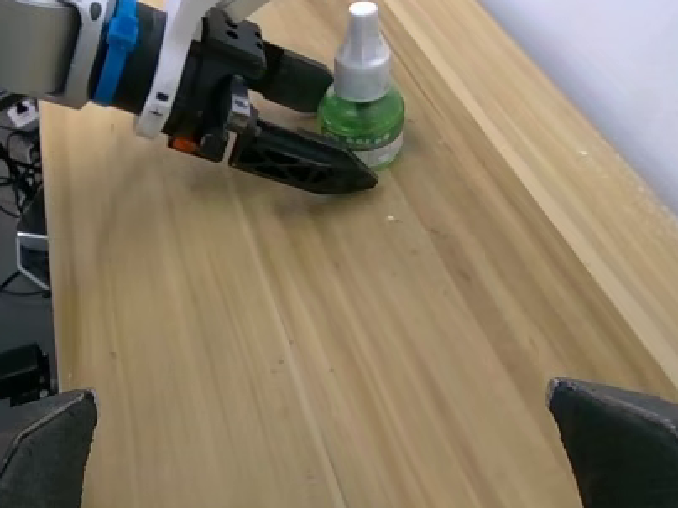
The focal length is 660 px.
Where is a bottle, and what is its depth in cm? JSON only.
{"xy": [361, 111], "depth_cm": 31.9}
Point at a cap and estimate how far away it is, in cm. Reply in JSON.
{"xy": [361, 62], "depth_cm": 30.2}
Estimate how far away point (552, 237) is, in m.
0.308
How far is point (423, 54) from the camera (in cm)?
40.3
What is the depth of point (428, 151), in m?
0.350
